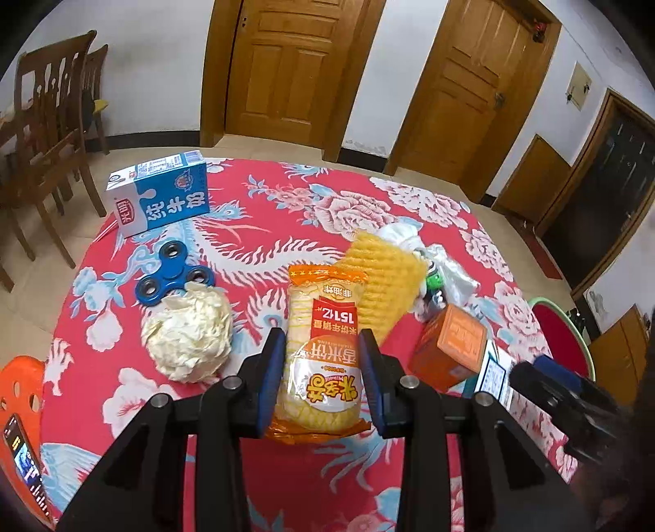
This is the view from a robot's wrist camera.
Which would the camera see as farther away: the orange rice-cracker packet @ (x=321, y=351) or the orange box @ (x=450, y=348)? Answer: The orange box.
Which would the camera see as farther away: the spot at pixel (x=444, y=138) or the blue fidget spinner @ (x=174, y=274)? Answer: The spot at pixel (x=444, y=138).
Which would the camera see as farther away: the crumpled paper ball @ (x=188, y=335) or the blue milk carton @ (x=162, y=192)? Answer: The blue milk carton.
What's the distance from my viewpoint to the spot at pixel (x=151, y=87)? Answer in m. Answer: 1.048 m.
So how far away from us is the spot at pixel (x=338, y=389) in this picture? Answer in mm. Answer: 101 mm.
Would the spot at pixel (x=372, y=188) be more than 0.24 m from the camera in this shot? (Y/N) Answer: Y.
